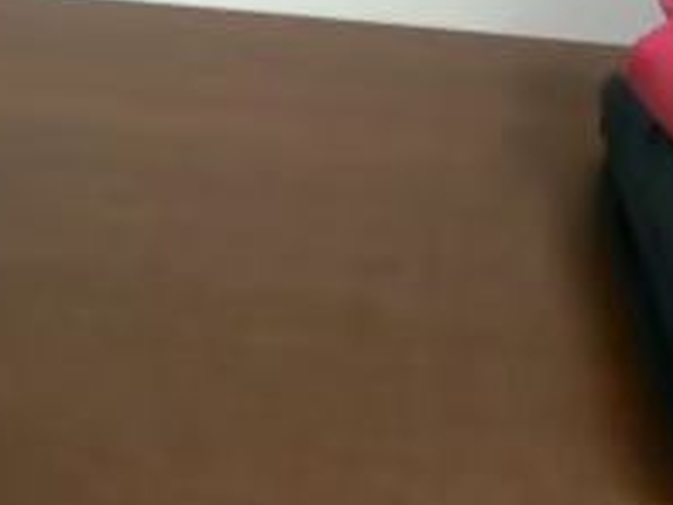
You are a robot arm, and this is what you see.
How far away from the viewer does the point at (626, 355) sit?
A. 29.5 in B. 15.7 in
B
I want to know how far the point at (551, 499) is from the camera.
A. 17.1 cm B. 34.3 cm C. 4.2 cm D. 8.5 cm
B
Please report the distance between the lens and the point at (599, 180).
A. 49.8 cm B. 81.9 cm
A
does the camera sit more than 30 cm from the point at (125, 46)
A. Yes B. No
A
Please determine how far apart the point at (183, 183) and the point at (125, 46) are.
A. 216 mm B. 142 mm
B
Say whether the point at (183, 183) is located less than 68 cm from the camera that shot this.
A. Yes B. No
A
